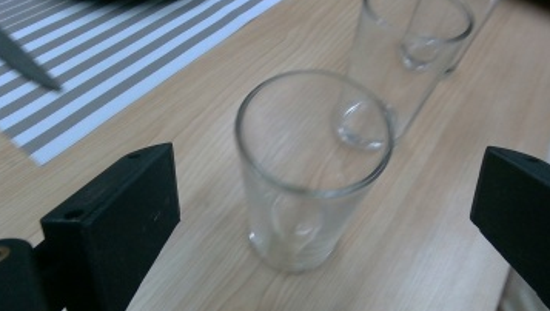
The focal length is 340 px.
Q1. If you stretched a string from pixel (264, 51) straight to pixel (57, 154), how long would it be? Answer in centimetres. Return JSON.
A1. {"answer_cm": 19.1}

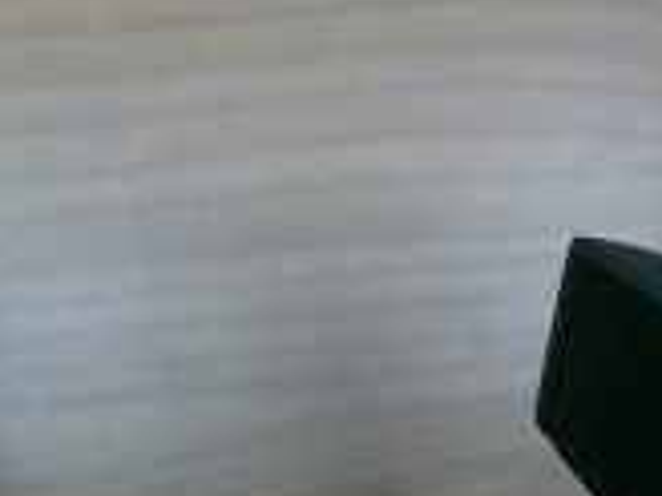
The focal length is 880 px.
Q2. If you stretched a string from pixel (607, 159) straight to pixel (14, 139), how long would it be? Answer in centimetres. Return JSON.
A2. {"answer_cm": 9.5}

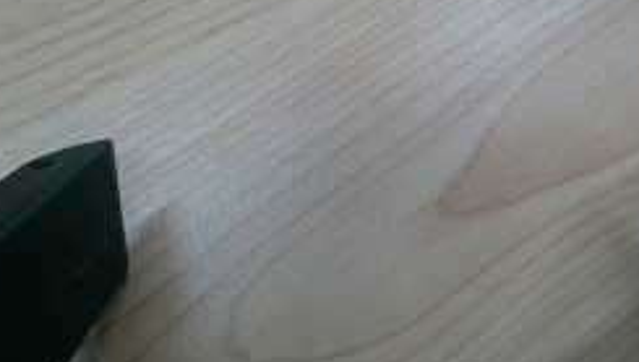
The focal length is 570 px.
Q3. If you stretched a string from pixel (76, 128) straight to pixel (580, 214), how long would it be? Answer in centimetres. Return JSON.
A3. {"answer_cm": 9.4}

